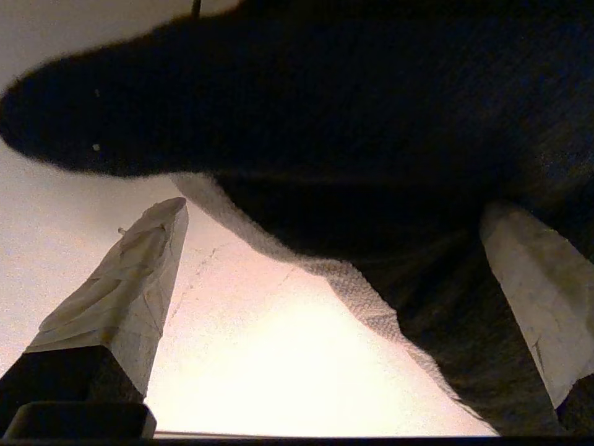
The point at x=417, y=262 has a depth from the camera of 15.2 centimetres.
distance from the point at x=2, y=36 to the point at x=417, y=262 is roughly 15.8 centimetres
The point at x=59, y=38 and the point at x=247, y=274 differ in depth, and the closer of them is the point at x=59, y=38.
